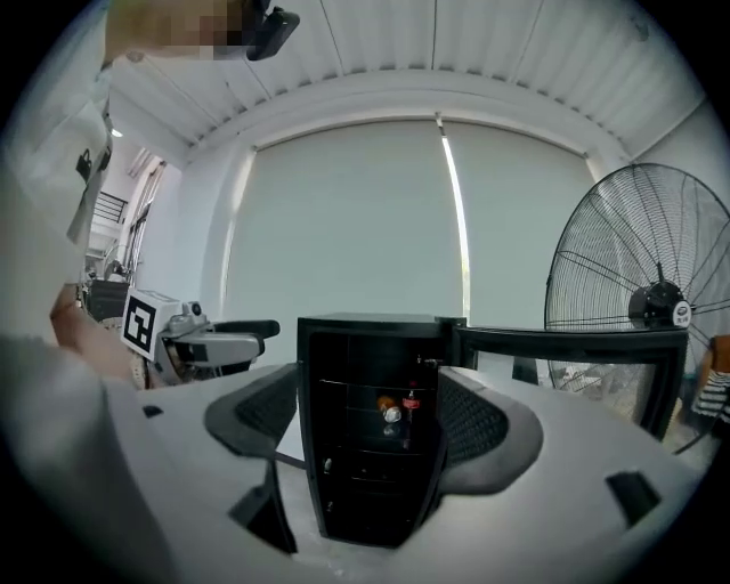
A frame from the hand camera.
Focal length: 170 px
1. Identify the one closer to the camera: the spot at pixel <429, 297> or the spot at pixel <257, 154>.
spot at pixel <429, 297>
2. Point to the black fridge. If it isn't there, say skip.
<371, 434>
3. distance the spot at pixel <219, 269> and the spot at pixel <334, 134>
Measure in centimetres.
149.5
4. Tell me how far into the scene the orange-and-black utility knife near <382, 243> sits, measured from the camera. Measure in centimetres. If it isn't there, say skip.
skip
